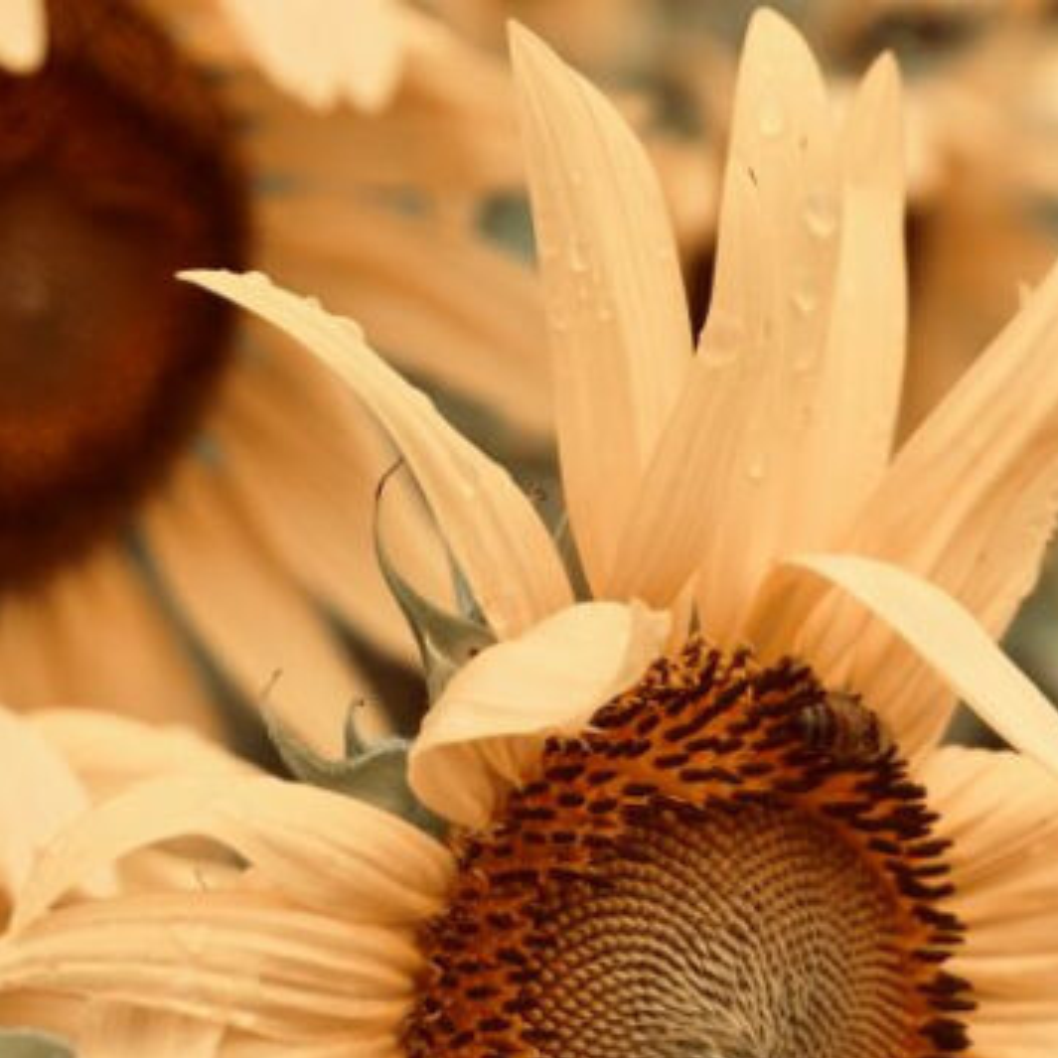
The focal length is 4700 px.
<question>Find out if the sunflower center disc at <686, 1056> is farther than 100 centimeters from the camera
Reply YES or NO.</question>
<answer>NO</answer>
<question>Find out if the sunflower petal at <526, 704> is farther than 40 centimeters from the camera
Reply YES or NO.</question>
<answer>YES</answer>
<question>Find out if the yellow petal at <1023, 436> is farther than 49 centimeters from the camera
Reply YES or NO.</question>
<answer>YES</answer>
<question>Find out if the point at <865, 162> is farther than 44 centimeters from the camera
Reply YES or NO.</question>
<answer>YES</answer>
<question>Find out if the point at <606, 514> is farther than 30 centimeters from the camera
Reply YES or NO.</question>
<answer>YES</answer>
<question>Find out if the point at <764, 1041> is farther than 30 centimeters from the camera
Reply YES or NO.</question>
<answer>YES</answer>
